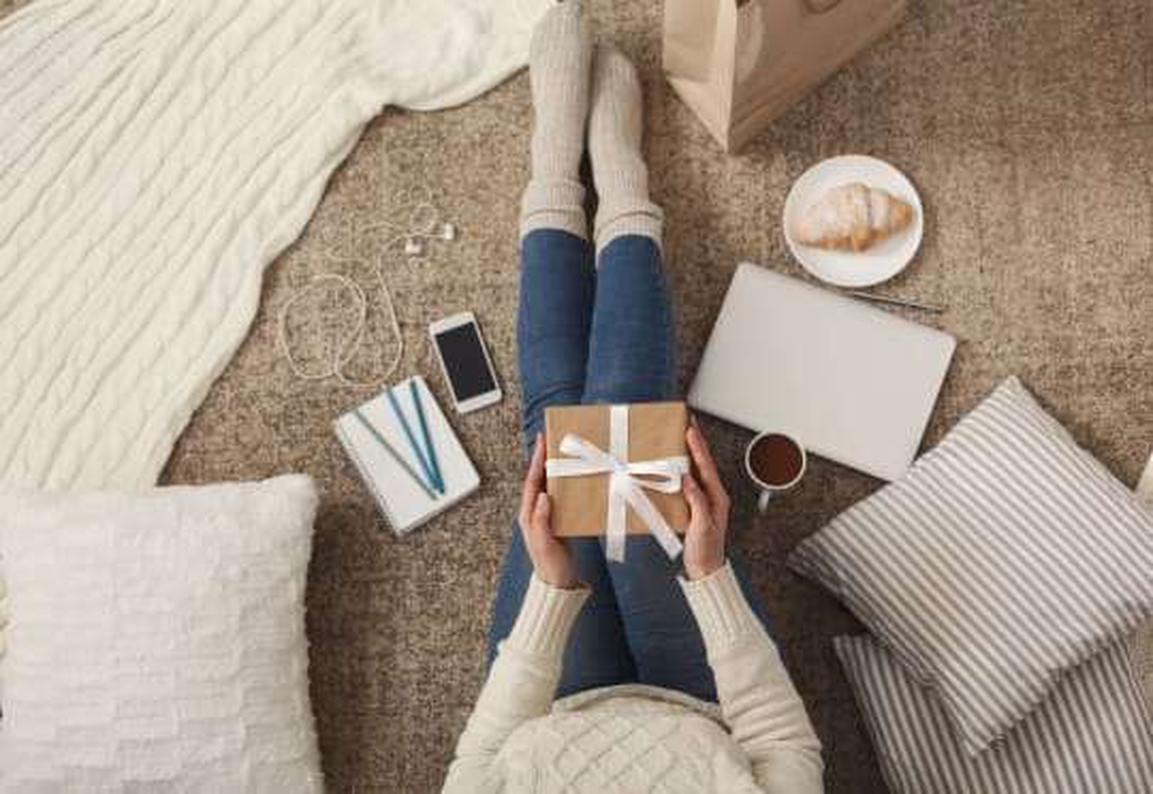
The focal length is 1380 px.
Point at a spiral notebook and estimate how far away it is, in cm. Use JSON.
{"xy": [404, 457], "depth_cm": 197.2}
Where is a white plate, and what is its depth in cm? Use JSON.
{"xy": [850, 261], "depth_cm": 199.0}
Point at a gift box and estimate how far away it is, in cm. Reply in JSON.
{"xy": [618, 472], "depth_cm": 160.3}
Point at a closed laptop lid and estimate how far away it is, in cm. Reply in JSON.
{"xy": [823, 372], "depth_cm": 196.7}
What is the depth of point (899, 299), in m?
2.004
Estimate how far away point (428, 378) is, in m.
2.018
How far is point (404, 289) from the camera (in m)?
2.038
